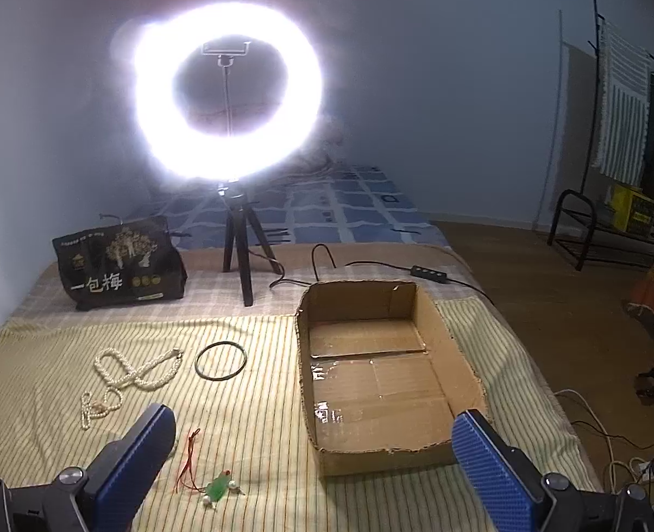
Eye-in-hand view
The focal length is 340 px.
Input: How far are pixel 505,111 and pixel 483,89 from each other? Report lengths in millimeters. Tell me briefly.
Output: The Euclidean distance from pixel 505,111 to pixel 483,89 measures 188 millimeters.
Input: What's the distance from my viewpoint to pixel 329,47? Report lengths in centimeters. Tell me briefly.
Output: Relative to the camera, pixel 329,47 sits at a depth of 146.4 centimeters.
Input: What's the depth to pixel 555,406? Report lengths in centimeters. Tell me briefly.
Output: Pixel 555,406 appears at a camera distance of 34.4 centimeters.
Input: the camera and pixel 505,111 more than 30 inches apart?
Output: yep
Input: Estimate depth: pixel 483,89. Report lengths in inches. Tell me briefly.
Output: The estimated depth of pixel 483,89 from the camera is 61.5 inches.
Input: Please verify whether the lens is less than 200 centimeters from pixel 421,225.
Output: yep
